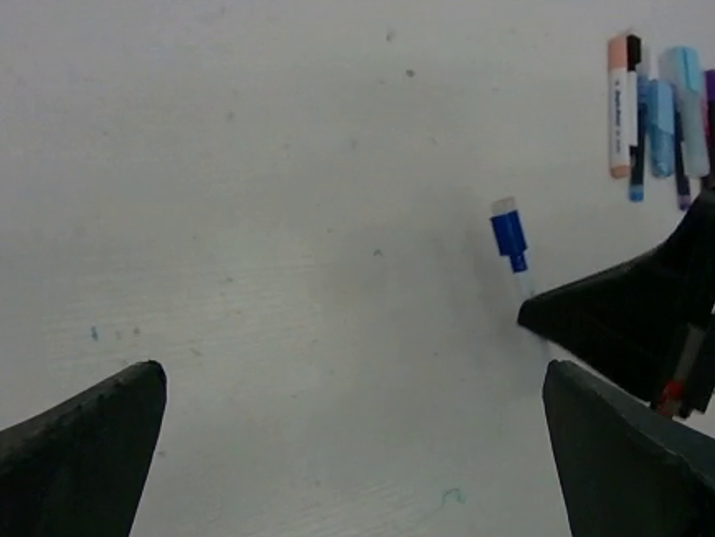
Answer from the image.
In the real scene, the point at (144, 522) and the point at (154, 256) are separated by 12.4cm, point to point.
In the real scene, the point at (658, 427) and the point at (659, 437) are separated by 0.5cm, point to point.
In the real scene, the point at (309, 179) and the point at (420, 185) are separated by 7.5cm, point to point.
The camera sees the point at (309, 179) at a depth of 36.9cm.
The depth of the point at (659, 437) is 9.4cm.
